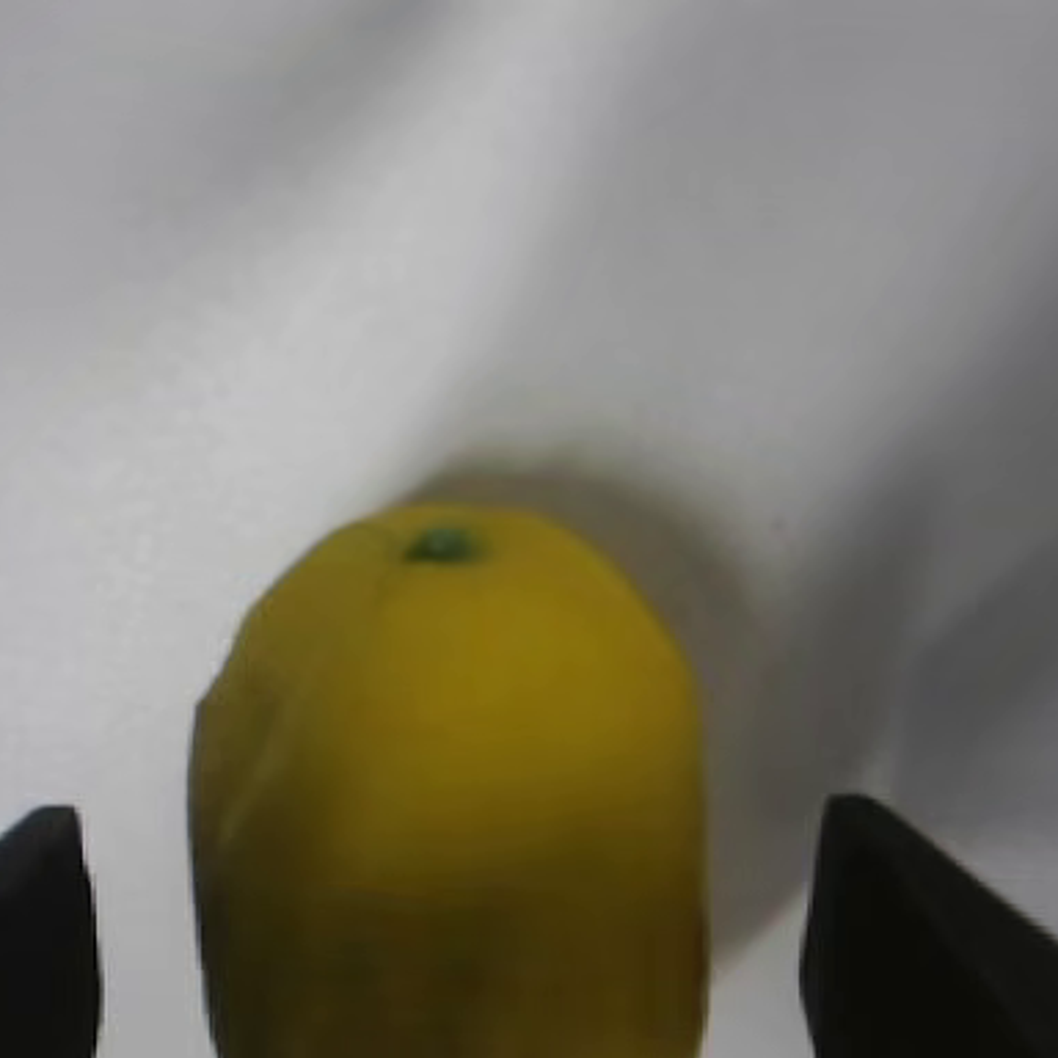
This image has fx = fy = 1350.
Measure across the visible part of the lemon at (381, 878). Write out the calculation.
Actual span ≈ 4.2 cm
Opposite edges: (194, 885), (706, 866)
Span in the image = √((706 − 194)² + (885 − 866)²) = 512 px
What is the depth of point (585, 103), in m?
0.119
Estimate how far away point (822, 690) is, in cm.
13.6
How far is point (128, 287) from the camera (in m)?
0.133
